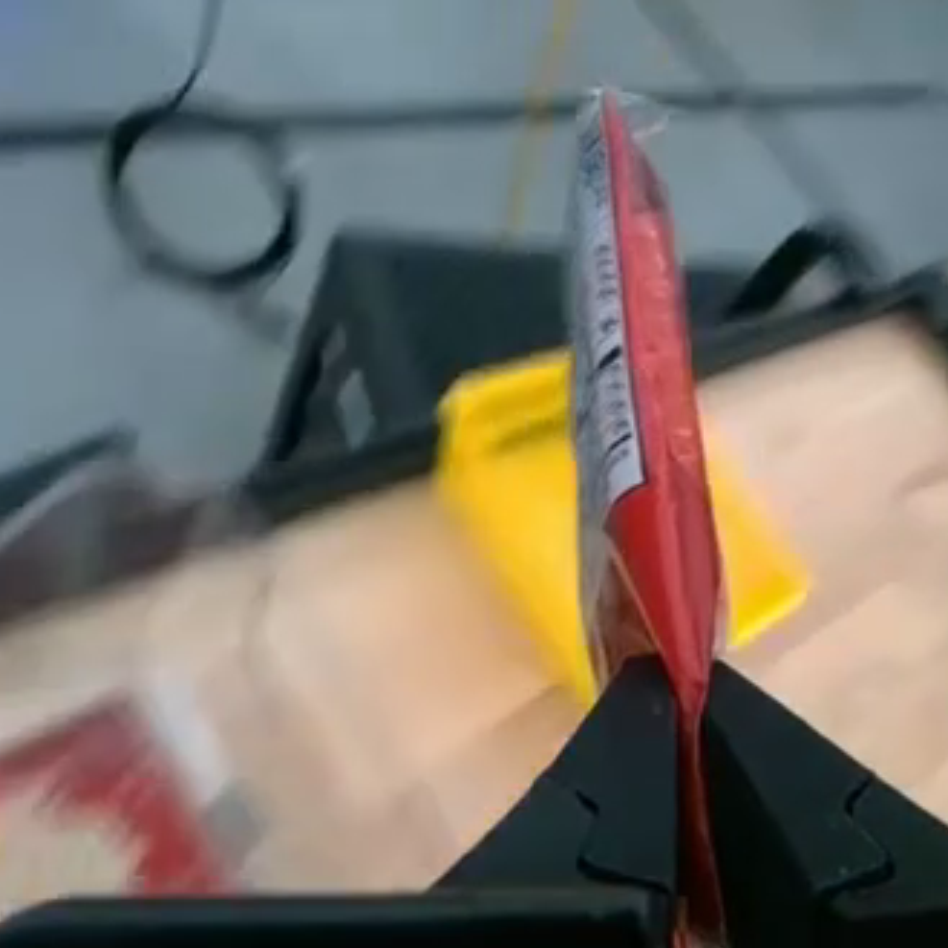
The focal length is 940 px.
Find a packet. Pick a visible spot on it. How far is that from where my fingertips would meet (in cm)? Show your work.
Where the fingertips would meet: pixel (671, 692), depth ≈ 11.0 cm
Packet: pixel (629, 344), depth ≈ 12.2 cm
Ahead = object depth − fingertip depth = 12.2 − 11.0 = 1.2 cm
Right of the fingertips ≈ -0.4 cm
Down from the fingertips ≈ -4.3 cm
Straight-line distance = √(ahead² + right² + down²) = √(1.2² + (-0.4)² + (-4.3)²) = 4.5 cm
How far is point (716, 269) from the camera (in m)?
1.04
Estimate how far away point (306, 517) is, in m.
0.39
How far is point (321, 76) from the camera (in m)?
1.88
